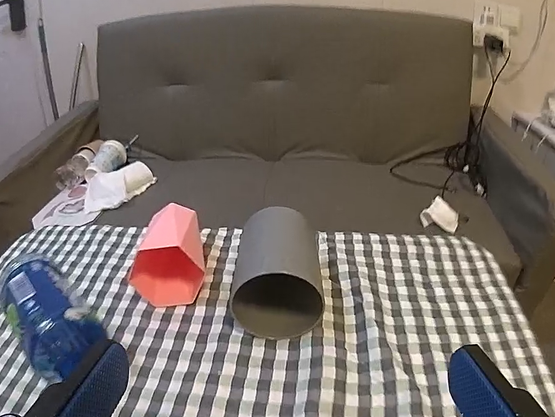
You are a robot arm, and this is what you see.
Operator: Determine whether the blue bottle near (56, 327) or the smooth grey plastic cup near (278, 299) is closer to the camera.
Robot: The blue bottle.
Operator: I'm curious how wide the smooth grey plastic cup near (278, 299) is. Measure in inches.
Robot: 2.5 inches.
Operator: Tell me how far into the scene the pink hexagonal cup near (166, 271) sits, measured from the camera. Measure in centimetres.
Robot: 32.6 centimetres.
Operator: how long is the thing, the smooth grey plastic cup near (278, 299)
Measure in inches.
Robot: 4.4 inches.
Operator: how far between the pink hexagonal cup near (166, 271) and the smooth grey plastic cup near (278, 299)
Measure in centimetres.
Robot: 10.1 centimetres.
